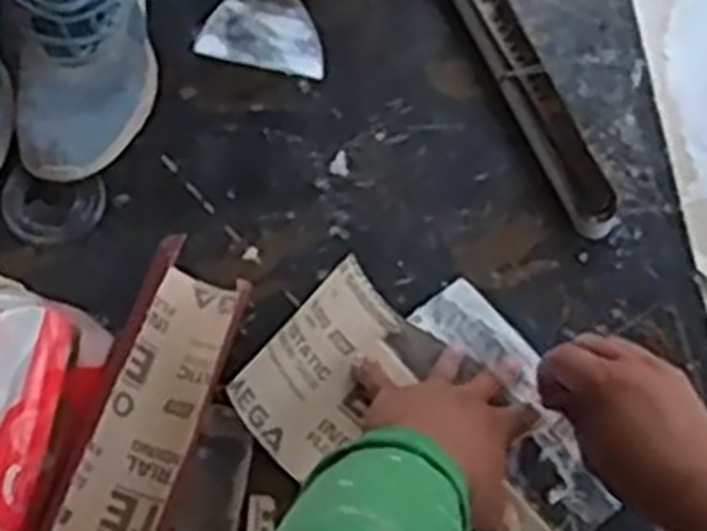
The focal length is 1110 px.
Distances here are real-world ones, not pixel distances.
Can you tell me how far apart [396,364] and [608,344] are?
153 millimetres

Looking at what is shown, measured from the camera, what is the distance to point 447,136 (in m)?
0.901

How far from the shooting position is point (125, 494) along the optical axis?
2.471 feet

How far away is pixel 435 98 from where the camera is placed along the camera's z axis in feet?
2.997

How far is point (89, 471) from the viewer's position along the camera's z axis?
75.0cm

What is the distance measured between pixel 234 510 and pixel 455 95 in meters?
0.378

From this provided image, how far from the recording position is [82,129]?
0.828 m

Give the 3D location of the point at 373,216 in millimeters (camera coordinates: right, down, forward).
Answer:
(14, -38, 870)

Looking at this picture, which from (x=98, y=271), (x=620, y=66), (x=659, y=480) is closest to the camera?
(x=659, y=480)

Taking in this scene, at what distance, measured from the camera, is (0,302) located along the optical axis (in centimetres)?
70.2

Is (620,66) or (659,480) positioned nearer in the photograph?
(659,480)

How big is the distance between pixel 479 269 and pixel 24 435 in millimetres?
364

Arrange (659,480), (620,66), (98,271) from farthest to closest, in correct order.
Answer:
(620,66), (98,271), (659,480)

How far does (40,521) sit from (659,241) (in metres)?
0.500

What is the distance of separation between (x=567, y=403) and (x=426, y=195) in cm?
21.9

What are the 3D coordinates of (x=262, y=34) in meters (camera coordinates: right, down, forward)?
(-0.071, -0.178, 0.854)

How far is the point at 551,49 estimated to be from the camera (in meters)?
0.938

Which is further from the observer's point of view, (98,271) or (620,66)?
(620,66)

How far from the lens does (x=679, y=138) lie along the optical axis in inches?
71.13

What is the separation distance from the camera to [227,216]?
2.813 ft

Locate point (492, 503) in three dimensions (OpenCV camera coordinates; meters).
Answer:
(0.086, 0.150, 0.713)

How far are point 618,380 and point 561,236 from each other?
191mm
